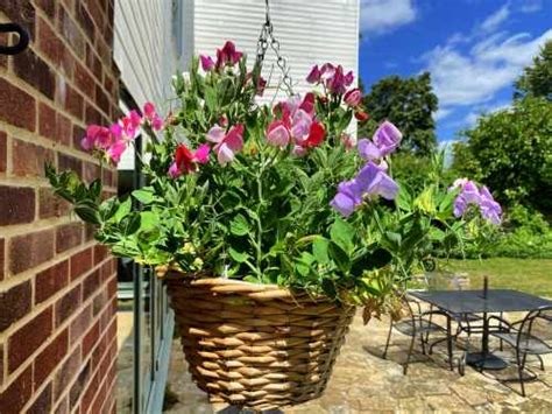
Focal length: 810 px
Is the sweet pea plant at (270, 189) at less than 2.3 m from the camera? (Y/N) Y.
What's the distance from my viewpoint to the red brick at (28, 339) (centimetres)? 134.3 cm.
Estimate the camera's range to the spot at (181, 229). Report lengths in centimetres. 140.4 cm.
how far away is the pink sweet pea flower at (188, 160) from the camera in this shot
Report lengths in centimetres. 139.5 cm.
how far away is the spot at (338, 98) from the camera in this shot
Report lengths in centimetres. 152.2 cm.
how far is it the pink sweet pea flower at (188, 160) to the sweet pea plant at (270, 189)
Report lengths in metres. 0.151 m.
